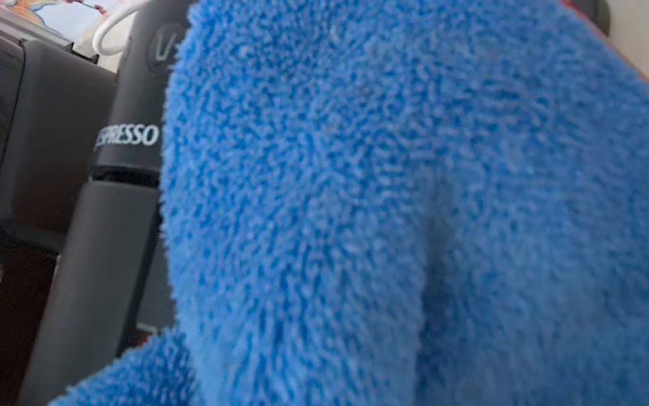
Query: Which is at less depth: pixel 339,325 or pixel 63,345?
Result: pixel 339,325
